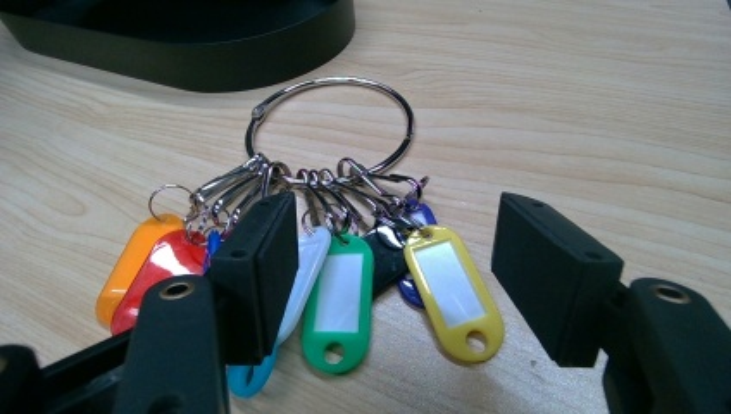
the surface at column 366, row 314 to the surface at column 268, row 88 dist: 16 centimeters
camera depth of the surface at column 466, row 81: 22 centimeters
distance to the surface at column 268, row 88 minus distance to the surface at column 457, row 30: -3 centimeters
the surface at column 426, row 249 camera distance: 13 centimeters
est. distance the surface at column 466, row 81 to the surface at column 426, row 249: 13 centimeters
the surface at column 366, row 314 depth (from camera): 12 centimeters
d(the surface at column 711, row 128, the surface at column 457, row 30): 15 centimeters
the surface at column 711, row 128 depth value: 18 centimeters
